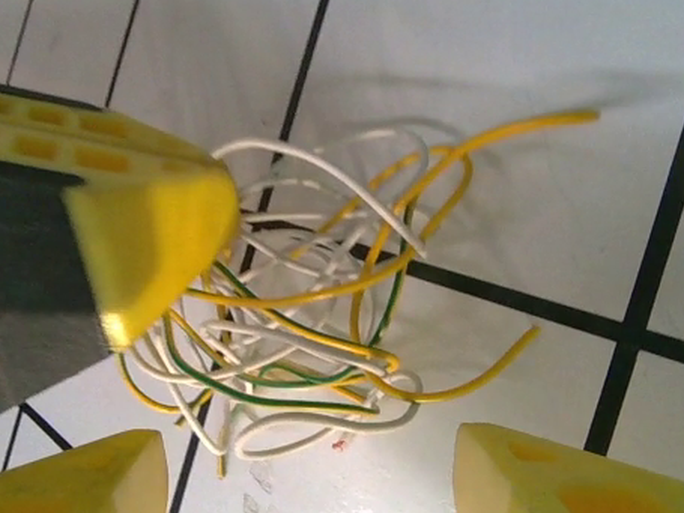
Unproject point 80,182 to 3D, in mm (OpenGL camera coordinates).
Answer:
(-44, 12, -96)

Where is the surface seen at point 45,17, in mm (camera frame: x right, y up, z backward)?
(-144, 116, -273)

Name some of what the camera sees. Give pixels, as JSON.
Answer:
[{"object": "cables", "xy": [310, 309]}]

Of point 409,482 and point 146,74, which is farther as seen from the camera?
point 146,74

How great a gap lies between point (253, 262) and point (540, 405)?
86mm

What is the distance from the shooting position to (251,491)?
0.521 ft

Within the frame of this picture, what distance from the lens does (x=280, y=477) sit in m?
0.154

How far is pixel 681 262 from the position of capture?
11.1cm

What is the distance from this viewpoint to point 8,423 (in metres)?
0.237

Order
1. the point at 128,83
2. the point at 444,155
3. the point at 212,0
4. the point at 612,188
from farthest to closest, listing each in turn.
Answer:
the point at 128,83 → the point at 212,0 → the point at 444,155 → the point at 612,188

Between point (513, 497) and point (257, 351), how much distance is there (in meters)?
0.100

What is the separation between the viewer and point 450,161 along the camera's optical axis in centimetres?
13.9

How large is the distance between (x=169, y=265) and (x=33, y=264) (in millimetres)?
25

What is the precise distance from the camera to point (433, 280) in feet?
0.453

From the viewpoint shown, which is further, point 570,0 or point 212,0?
point 212,0

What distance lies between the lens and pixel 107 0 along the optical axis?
0.241 m

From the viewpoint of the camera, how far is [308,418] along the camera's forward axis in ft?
0.469

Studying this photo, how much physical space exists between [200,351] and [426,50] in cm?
10.5
